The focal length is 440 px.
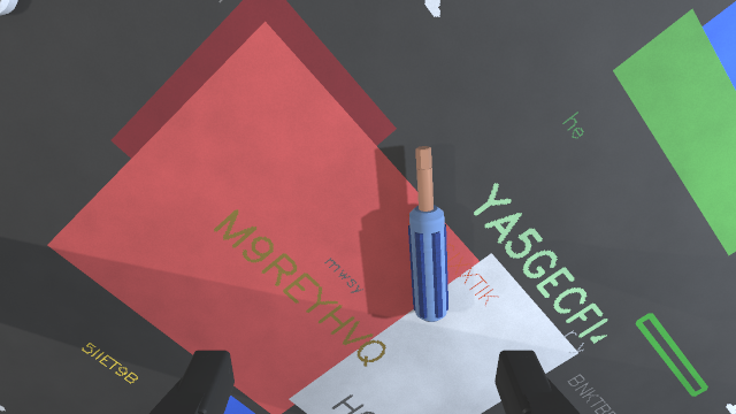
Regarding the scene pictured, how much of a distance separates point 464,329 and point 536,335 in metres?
0.04

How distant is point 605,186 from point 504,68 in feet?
0.28

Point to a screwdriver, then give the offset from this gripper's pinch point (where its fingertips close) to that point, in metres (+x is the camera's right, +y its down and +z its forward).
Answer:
(428, 246), offset (0.032, -0.027, 0.093)

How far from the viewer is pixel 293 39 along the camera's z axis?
0.20 metres

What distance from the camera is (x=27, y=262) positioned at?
243 millimetres

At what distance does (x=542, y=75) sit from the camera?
0.690 ft

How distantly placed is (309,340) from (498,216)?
0.439 ft

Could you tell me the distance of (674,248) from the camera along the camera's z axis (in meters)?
0.25

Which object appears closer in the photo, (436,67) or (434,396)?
(436,67)

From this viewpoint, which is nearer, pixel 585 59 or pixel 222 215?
pixel 585 59

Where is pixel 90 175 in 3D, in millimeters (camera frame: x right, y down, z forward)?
(-142, -16, 224)

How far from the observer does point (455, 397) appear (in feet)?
0.94

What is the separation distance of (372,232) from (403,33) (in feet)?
0.34

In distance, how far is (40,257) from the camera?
242 millimetres

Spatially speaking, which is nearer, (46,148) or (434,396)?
(46,148)

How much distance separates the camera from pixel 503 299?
0.850 feet

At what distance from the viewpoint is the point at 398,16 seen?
19.9 cm

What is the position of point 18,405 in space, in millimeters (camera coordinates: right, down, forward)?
(-224, 127, 282)
